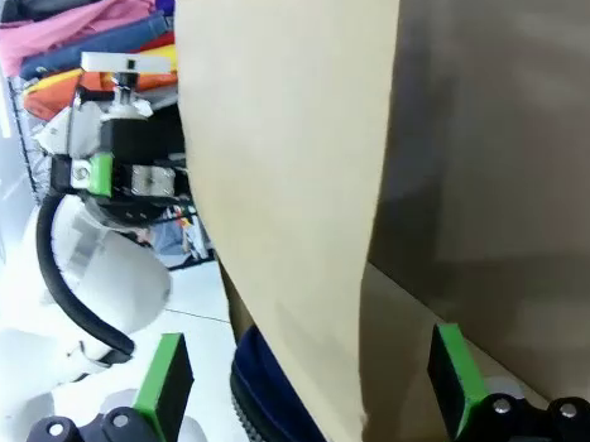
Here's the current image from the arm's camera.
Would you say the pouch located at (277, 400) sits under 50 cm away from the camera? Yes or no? yes
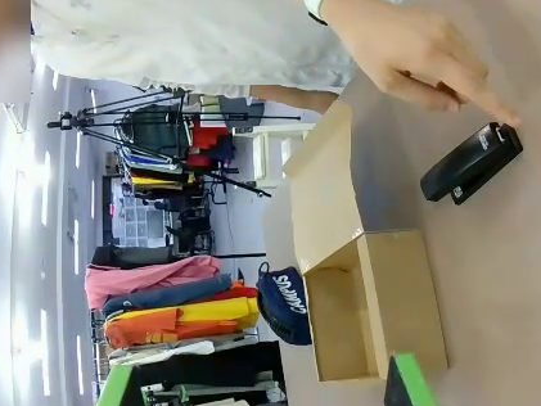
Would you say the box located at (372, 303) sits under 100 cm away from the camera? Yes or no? yes
